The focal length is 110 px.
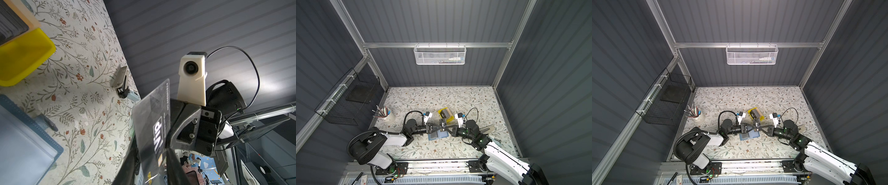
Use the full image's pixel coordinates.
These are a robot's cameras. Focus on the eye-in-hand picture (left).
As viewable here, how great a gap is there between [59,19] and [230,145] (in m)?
0.656

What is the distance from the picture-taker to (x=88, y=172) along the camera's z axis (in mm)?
211

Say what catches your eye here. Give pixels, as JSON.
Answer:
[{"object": "card", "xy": [153, 112]}]

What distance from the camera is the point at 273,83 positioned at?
591 mm

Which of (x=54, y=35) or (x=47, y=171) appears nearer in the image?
(x=47, y=171)

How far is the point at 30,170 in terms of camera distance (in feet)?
0.439

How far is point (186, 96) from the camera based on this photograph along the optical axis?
0.185 metres

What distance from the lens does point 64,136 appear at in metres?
0.190

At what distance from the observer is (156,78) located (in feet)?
2.193

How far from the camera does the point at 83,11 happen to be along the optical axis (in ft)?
1.145

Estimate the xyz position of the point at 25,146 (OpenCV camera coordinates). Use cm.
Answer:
(-14.9, 6.2, 13.6)

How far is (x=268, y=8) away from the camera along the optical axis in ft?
1.648

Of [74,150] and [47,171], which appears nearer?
[47,171]

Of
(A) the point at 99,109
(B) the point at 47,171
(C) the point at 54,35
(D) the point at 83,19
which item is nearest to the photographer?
(B) the point at 47,171

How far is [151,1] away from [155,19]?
0.077 metres

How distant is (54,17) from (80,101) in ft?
0.580

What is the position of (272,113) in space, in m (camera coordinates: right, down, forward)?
(0.726, 0.115, 0.622)

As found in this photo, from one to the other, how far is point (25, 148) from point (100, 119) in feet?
0.496
